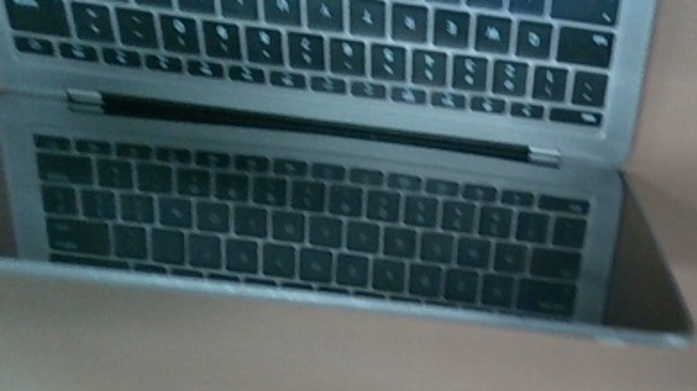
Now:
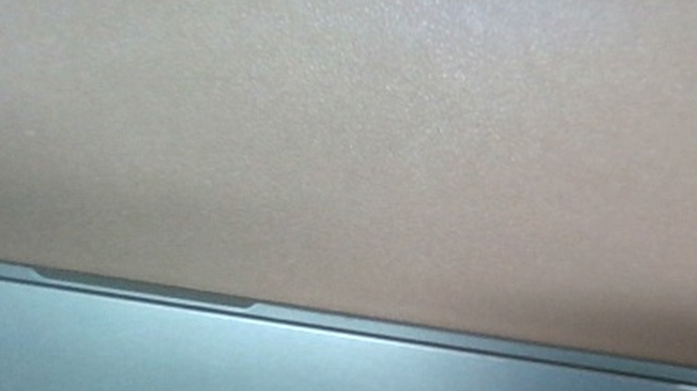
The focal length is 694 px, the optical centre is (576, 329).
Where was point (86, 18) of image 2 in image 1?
out of view
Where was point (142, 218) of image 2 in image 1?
out of view
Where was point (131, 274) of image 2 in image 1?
out of view
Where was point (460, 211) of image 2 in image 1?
out of view
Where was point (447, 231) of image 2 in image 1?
out of view
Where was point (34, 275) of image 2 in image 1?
out of view
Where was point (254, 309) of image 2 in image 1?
out of view
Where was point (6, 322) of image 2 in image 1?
out of view
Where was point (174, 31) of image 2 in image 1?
out of view
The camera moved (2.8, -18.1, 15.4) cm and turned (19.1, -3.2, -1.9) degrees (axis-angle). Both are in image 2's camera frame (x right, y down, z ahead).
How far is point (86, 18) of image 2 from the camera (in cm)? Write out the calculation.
Match in image 1: out of view, so can't triangulate
Depth by eye: about 15.9 cm
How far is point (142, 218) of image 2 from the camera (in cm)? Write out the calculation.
Match in image 1: out of view, so can't triangulate
Depth by eye: about 16.7 cm
